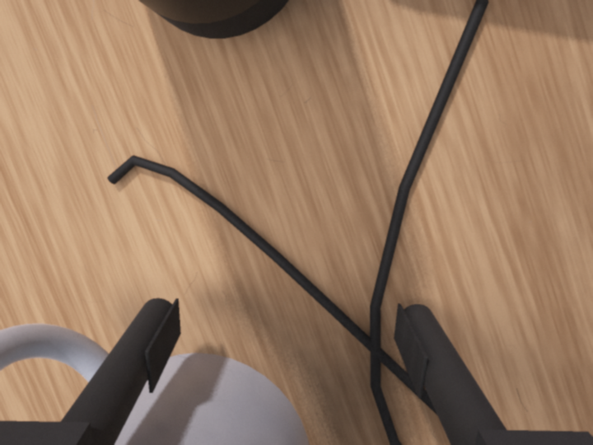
the surface at (193,348) depth (from camera): 14.8 cm
the surface at (534,30) observed depth: 11.6 cm
camera range to the surface at (39,215): 15.1 cm
the surface at (288,395) ↔ the surface at (39,215) distance: 11.4 cm
true distance the surface at (413,272) to the surface at (193,348): 8.4 cm
